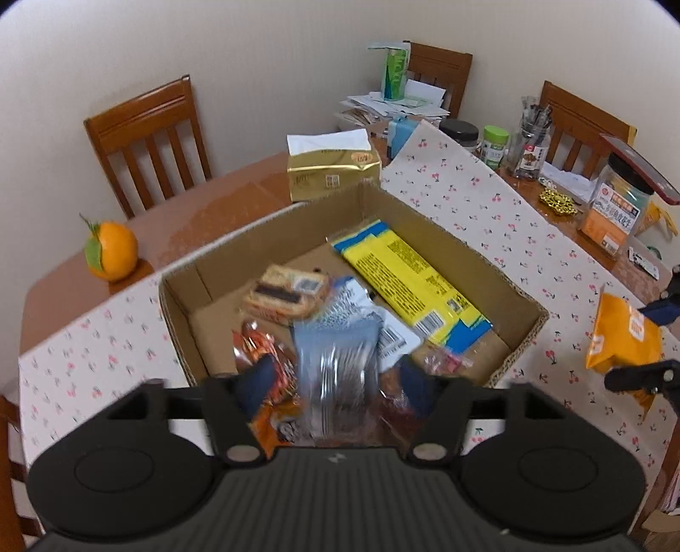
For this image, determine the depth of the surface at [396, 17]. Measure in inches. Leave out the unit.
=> 41.3
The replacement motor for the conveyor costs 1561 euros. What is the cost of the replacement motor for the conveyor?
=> The replacement motor for the conveyor costs 1561 euros.
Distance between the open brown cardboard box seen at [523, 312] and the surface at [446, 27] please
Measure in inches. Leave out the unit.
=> 52.7
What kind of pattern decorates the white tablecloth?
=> A small reddish floral print
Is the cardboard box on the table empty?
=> No, the cardboard box contains several packaged items.
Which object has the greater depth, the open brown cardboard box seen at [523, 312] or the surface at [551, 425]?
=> open brown cardboard box seen at [523, 312]
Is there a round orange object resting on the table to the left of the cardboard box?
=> Yes, a round orange object rests on the table to the left of the box.
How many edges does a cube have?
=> Twelve edges
